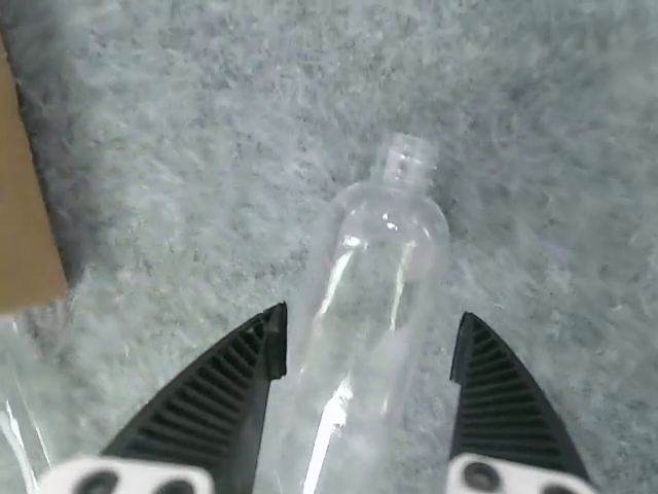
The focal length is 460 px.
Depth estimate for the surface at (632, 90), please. About 16.1 centimetres.
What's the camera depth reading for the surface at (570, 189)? About 16.4 centimetres.
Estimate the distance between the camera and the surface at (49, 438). About 18.0 centimetres.
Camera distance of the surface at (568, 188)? About 16.4 centimetres.
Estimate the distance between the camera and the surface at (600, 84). About 16.2 centimetres.
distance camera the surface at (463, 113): About 16.5 centimetres.
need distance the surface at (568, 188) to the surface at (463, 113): About 4.5 centimetres.
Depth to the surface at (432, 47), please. About 16.5 centimetres.
